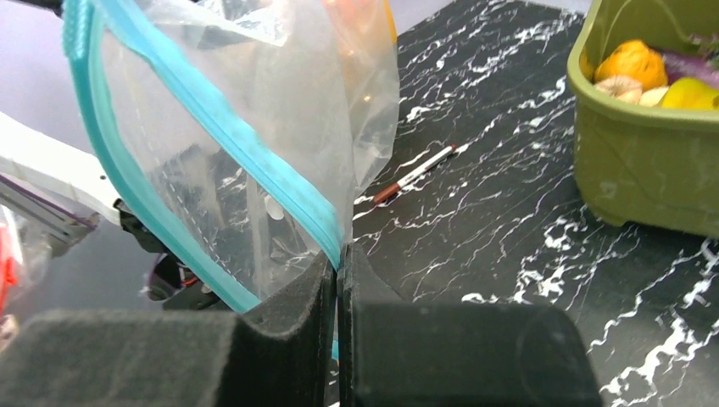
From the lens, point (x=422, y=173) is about 51.9 centimetres away.
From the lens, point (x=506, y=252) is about 40.5 centimetres away.
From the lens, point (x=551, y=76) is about 56.0 centimetres away.
